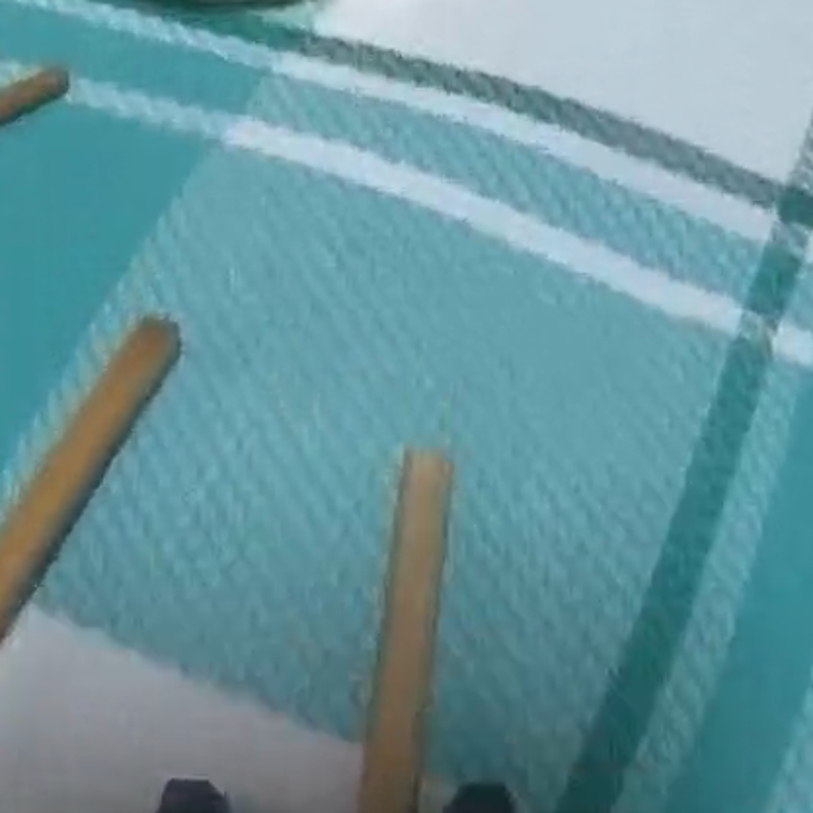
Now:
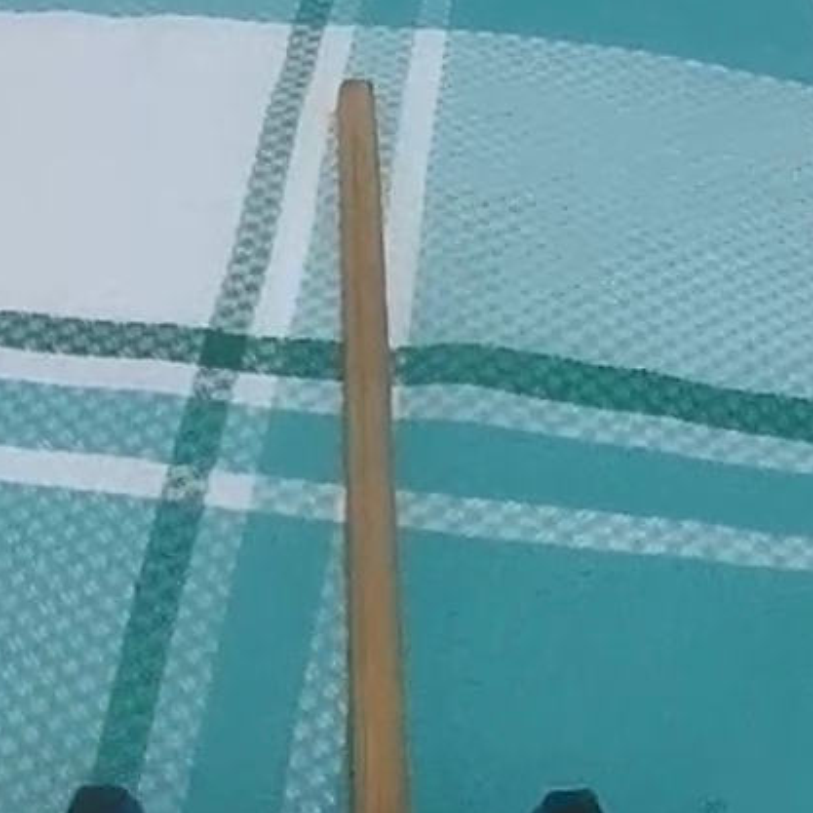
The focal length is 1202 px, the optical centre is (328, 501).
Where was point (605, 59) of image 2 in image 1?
out of view
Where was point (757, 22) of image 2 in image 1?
out of view
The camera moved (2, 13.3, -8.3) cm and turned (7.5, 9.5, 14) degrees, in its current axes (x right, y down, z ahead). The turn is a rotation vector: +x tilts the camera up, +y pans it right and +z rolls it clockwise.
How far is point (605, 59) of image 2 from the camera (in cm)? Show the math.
Same point in image 1: out of view, so can't triangulate
Depth ≈ 20.0 cm
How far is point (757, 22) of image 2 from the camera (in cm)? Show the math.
Same point in image 1: out of view, so can't triangulate
Depth ≈ 20.9 cm
